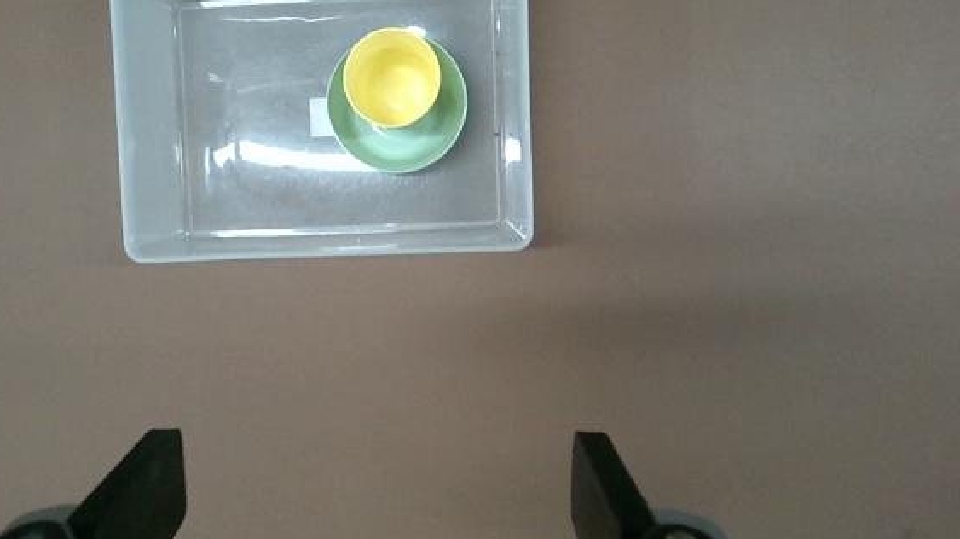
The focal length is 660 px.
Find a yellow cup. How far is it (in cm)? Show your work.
Position in the image: (393, 69)
Edge pixels: (391, 28), (391, 127)
Apparent size = 127 - 28 = 99 px
True size ≈ 7.2 cm
Distance from the camera = focal length · true size / apparent size = 660 · 7.2 / 99 = 48.0 cm
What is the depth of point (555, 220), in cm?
60.4
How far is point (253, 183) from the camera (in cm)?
61.1
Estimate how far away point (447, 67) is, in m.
0.56
